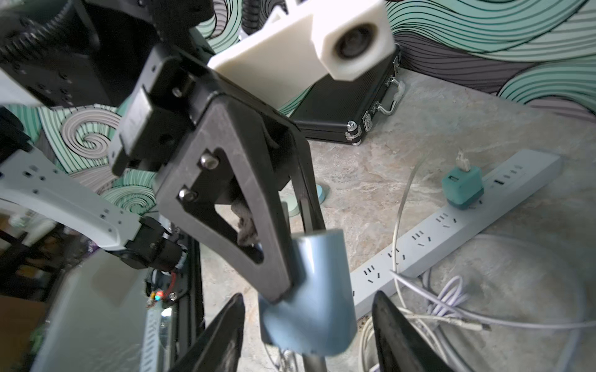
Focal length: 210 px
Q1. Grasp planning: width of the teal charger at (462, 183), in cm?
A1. 5.1 cm

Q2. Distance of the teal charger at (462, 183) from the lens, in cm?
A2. 27.4 cm

